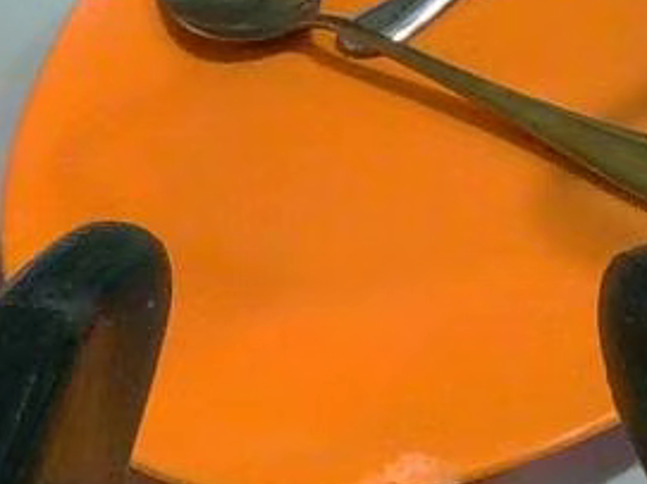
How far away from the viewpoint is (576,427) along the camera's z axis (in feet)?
0.56

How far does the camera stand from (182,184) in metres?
0.24

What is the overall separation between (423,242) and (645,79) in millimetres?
70

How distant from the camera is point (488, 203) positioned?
0.709 feet

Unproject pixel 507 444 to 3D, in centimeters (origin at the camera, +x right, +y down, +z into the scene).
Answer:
(3.2, 3.5, 17.1)

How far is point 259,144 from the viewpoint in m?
0.25

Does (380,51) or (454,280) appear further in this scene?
(380,51)

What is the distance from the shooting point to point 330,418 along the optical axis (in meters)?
0.18

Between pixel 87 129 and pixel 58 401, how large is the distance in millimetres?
205

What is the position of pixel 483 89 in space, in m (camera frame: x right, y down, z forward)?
(0.038, -0.037, 0.233)

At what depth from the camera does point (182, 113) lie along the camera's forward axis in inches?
10.43

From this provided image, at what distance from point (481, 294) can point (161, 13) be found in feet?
0.49

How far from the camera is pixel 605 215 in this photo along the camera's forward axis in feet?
0.67

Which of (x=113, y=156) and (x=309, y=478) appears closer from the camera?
(x=309, y=478)

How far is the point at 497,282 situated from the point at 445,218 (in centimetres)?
2.3

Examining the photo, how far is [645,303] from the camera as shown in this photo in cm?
9.7
